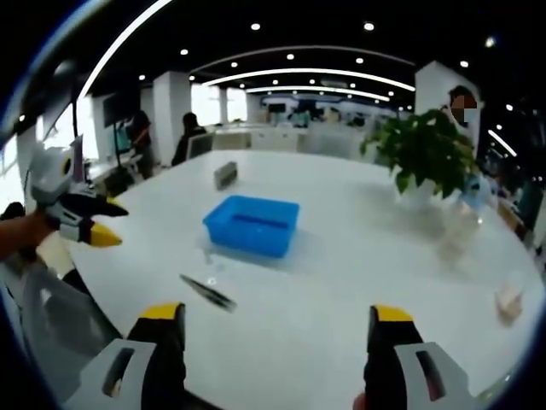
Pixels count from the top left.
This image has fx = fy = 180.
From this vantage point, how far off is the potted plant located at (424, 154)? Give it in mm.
328 mm
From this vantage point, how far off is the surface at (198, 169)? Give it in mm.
816 mm
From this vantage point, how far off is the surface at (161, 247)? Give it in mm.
338 mm
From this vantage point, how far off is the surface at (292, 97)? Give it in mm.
4594 mm
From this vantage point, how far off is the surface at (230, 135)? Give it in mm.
3236 mm
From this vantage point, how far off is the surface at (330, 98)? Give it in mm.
4257 mm
